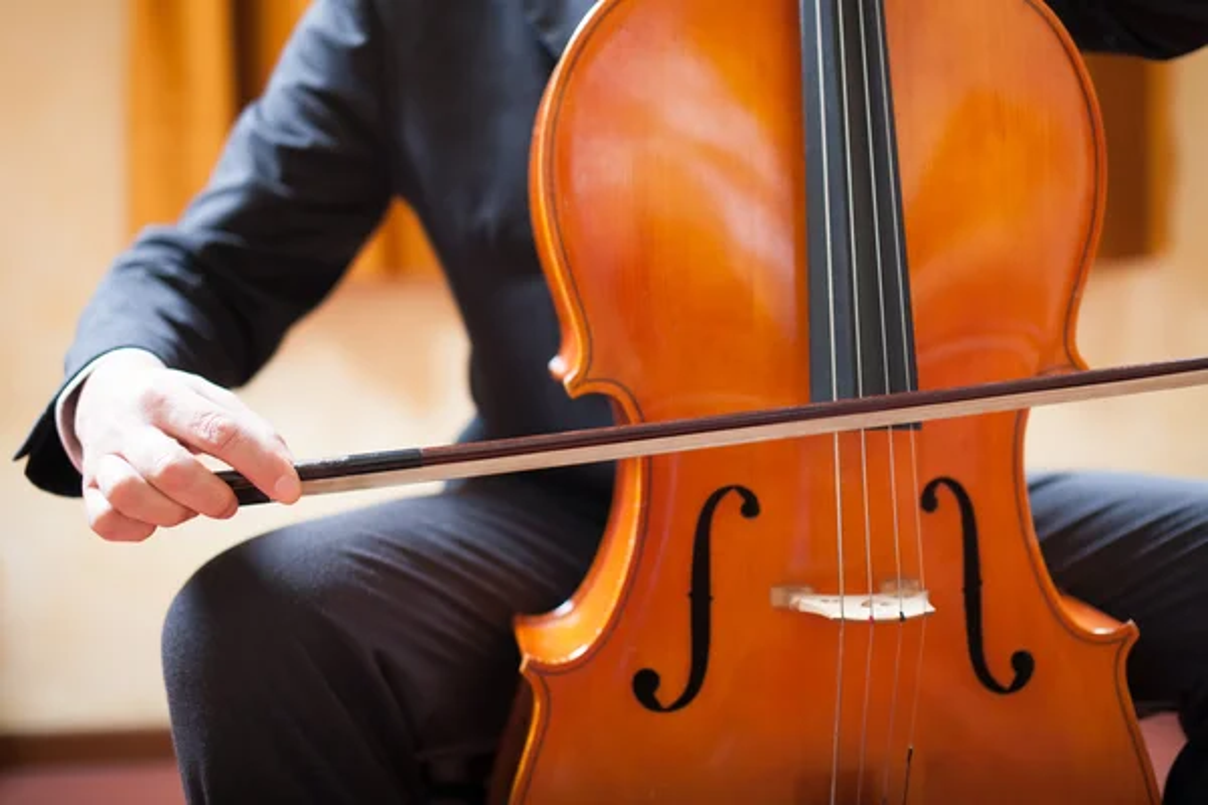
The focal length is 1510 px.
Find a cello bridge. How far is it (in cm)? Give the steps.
Pixel: (856, 602)
Endpoints: (772, 602), (935, 608)
Size in pixels = √((935 - 772)² + (608 - 602)²) = 163 px
True size ≈ 8.8 cm
Depth = focal length × true size / size in pixels = 1510 × 8.8 / 163 = 81.5 cm
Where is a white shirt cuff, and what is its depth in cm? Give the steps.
Pixel: (71, 403)
Endpoints: (63, 447), (105, 353)
Size in pixels = √((105 - 63)² + (447 - 353)²) = 103 px
True size ≈ 5.8 cm
Depth = focal length × true size / size in pixels = 1510 × 5.8 / 103 = 85.0 cm
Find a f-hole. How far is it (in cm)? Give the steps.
Pixel: (695, 608)
Endpoints: (663, 711), (733, 486)
Size in pixels = √((733 - 663)² + (711 - 486)²) = 236 px
True size ≈ 12.7 cm
Depth = focal length × true size / size in pixels = 1510 × 12.7 / 236 = 81.3 cm
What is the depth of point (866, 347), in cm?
84.0
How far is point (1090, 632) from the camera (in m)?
0.846
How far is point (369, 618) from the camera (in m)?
0.835
